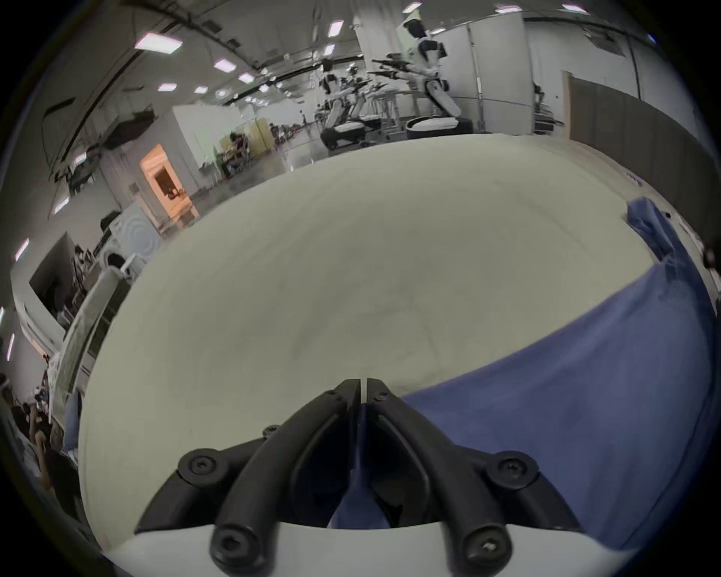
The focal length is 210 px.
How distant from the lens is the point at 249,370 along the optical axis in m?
0.150

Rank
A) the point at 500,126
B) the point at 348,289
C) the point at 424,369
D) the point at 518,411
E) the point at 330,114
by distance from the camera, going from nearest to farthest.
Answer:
the point at 518,411, the point at 424,369, the point at 348,289, the point at 500,126, the point at 330,114

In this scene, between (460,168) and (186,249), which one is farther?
(186,249)

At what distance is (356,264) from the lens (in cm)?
20.0

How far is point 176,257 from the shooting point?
16.31 inches

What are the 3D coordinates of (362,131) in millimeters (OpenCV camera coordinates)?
(22, -2485, 2753)

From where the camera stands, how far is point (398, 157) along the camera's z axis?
423 millimetres

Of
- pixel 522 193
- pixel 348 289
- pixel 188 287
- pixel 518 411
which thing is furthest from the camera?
pixel 188 287

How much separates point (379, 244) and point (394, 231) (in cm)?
2.5

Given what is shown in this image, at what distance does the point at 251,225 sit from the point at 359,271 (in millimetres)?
278

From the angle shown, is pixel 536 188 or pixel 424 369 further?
pixel 536 188

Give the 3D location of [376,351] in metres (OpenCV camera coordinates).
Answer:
(0.011, 0.041, 0.137)

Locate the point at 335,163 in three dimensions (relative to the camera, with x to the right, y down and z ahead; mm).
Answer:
(-67, -337, 504)

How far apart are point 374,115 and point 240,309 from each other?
5.000 m

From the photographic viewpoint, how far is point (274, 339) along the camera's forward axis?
16.5cm

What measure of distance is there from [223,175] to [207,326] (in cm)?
708.1

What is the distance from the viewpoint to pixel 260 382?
5.54 inches

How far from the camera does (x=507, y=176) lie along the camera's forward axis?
10.64 inches

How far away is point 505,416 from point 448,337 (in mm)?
63

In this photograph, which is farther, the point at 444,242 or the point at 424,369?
the point at 444,242

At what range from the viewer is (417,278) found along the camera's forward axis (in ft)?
0.558

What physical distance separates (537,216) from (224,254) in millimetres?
454

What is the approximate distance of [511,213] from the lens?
0.658 feet
